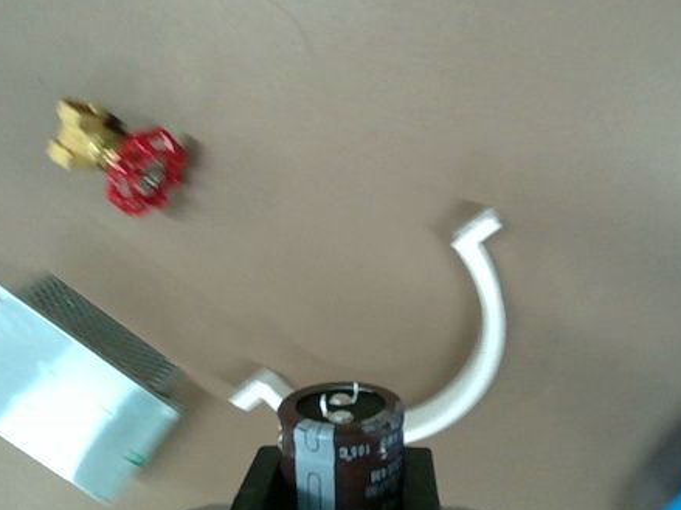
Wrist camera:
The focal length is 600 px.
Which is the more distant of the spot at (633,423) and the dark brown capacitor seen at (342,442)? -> the spot at (633,423)
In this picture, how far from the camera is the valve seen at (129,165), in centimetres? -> about 32.6 centimetres
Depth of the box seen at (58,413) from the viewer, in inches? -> about 15.3 inches
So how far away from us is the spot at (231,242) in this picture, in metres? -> about 0.378 metres
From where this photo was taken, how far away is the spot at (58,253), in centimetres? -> about 40.0 centimetres
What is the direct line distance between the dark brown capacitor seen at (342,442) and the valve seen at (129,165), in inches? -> about 9.7 inches
